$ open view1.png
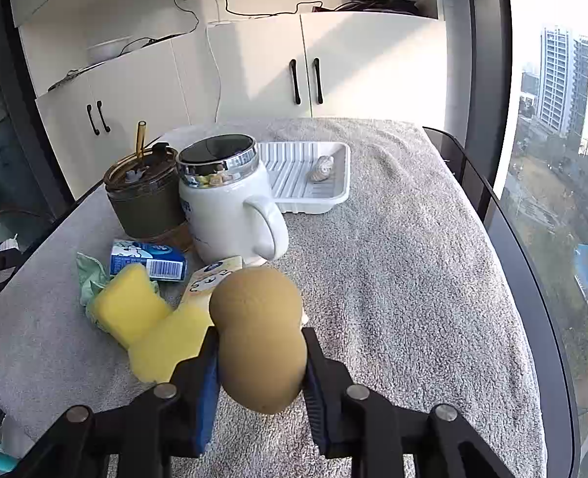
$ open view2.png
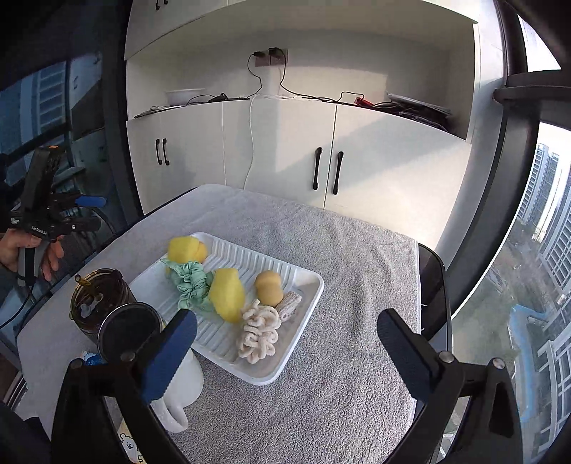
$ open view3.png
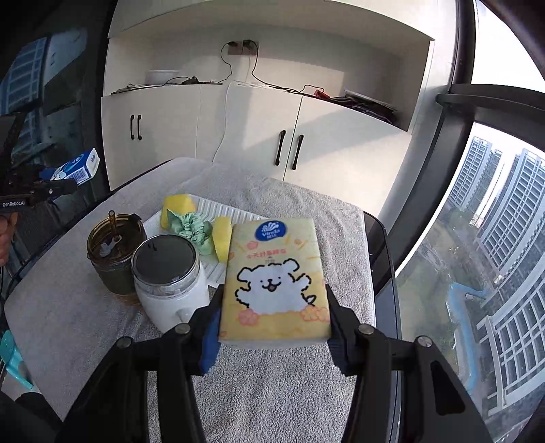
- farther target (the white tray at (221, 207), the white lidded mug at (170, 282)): The white tray
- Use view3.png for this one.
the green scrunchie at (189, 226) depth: 0.333 m
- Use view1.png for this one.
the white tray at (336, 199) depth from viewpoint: 0.331 m
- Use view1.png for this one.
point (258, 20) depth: 0.640 m
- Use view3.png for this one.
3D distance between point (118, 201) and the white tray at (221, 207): 0.297 m
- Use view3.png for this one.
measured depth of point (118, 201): 0.435 m
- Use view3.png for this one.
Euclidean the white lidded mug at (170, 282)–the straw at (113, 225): 0.111 m
